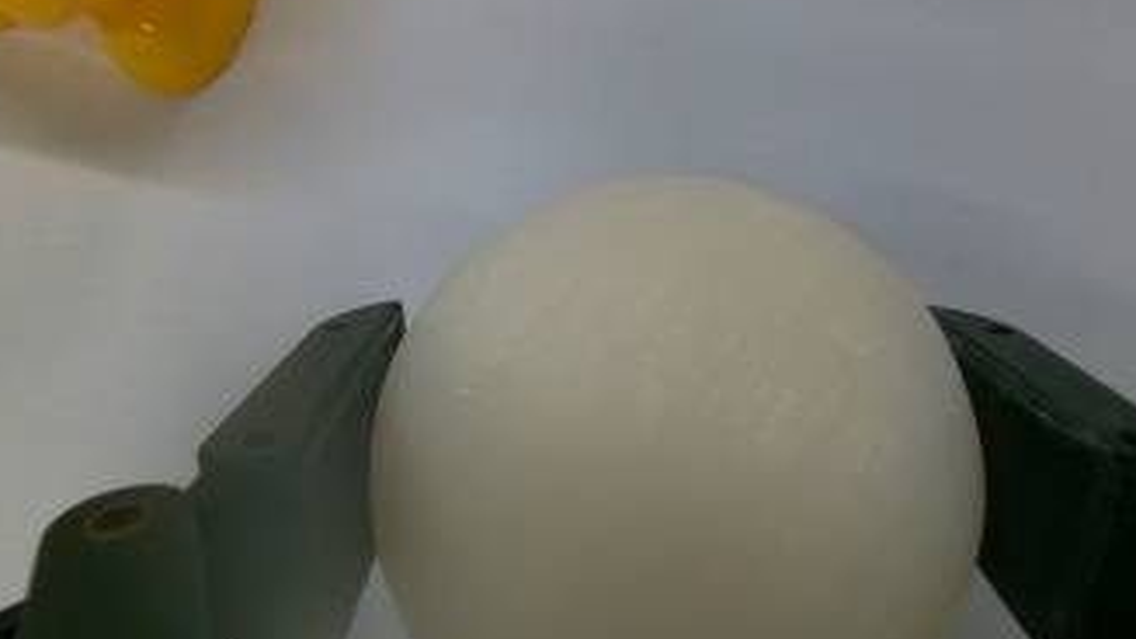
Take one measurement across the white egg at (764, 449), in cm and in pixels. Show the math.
True size ~ 6.3 cm
Edges: (376, 449), (977, 449)
Size in the image = 977 - 376 = 601 px
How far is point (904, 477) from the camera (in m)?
0.072
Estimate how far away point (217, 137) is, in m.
0.167
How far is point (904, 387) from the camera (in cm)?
7.5
